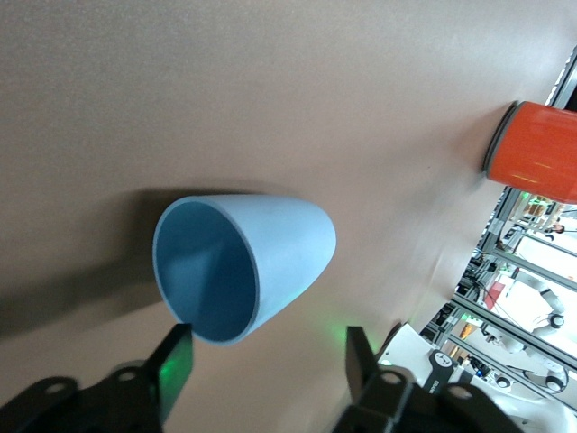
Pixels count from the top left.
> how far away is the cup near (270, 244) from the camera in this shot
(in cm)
Approx. 17.5 cm.
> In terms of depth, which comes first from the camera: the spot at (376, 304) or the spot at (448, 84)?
The spot at (448, 84).
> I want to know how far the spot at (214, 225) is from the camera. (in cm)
Approx. 21.9 cm.
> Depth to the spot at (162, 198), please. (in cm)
Approx. 18.8 cm.
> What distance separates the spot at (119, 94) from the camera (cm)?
Approx. 14.9 cm.
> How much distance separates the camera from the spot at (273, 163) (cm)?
Approx. 24.6 cm.
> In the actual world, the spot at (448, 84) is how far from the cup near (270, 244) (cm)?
Approx. 37.9 cm.
